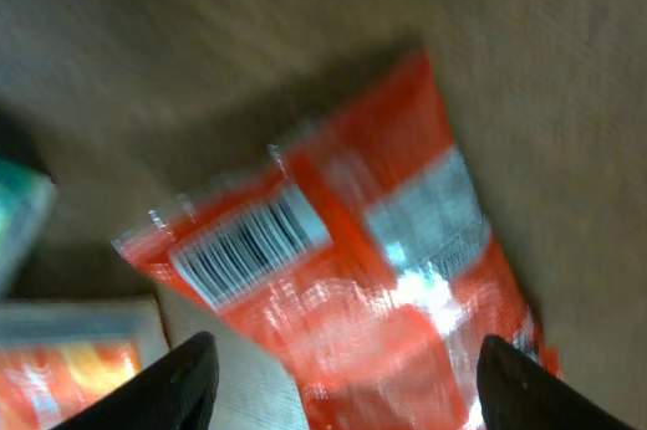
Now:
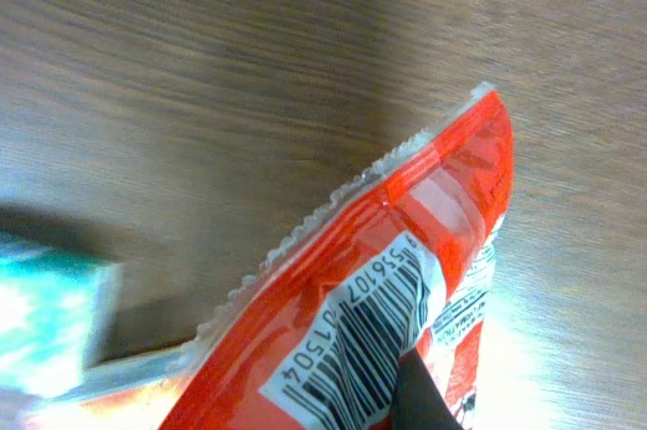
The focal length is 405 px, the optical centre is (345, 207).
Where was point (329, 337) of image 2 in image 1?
moved
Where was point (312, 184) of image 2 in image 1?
hidden
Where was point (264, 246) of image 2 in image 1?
hidden
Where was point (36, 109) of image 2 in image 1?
out of view
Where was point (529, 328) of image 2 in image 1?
hidden
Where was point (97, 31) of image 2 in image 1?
out of view
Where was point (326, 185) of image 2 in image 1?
hidden
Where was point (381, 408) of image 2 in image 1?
on the gripper
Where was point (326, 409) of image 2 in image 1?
on the gripper
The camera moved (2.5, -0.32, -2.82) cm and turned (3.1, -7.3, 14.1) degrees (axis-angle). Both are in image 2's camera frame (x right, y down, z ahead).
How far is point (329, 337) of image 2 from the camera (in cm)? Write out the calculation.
Same point in image 1: it moved, so can't triangulate
Depth by eye: about 7.5 cm
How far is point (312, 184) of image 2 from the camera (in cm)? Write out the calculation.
Same point in image 1: hidden, so can't triangulate
Depth by eye: about 17.4 cm
